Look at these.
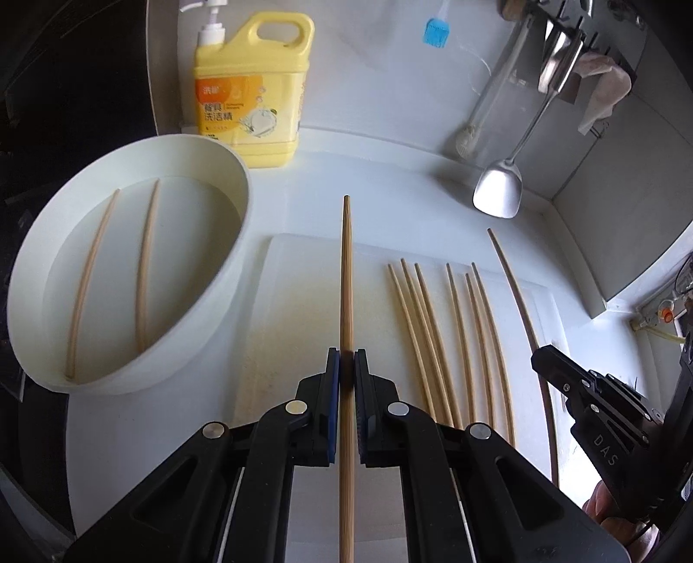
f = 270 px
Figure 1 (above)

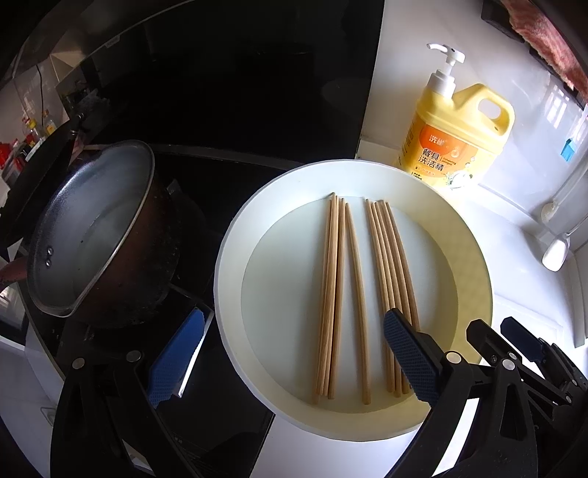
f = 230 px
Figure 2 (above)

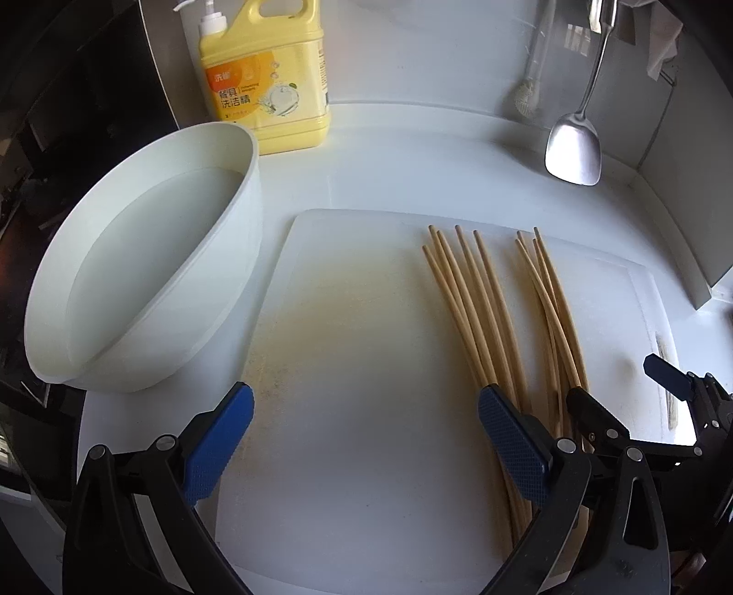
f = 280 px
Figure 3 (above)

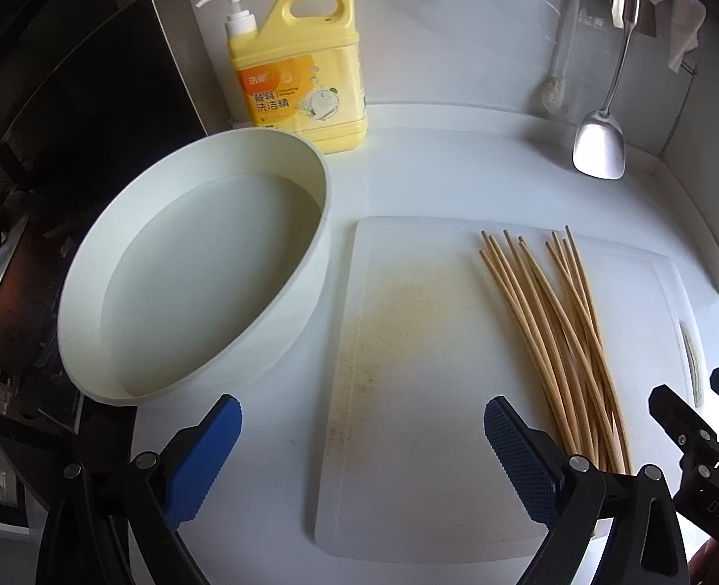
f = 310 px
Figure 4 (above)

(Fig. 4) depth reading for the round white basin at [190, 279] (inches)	9.7
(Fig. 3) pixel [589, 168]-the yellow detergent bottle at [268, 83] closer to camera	yellow detergent bottle at [268, 83]
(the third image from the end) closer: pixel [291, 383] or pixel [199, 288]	pixel [291, 383]
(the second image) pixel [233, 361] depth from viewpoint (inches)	5.7
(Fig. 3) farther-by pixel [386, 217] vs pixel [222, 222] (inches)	3.6
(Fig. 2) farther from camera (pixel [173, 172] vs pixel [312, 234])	pixel [173, 172]
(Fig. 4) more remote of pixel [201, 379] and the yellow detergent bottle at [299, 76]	yellow detergent bottle at [299, 76]
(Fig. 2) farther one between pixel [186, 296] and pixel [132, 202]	pixel [132, 202]
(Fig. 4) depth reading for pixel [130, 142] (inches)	11.9
